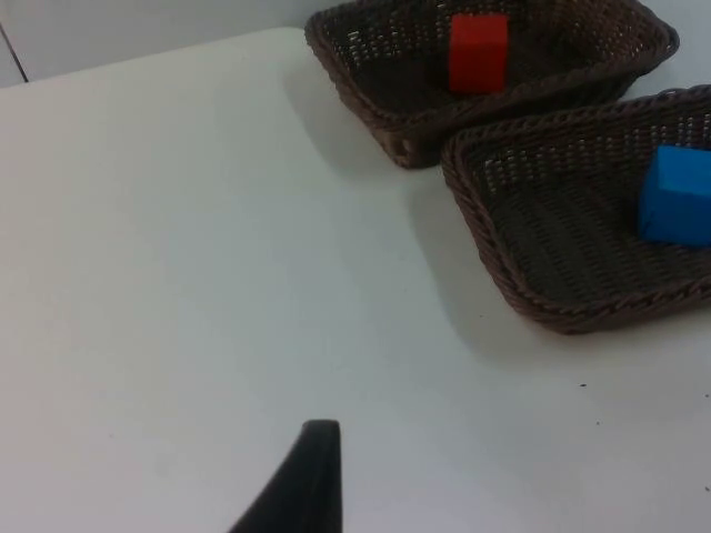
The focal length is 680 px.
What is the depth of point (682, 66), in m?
0.676
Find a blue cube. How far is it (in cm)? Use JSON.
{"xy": [674, 200], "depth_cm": 47.6}
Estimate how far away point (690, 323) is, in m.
0.477
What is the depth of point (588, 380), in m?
0.451
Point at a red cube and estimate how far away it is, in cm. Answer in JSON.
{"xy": [480, 36], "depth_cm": 59.2}
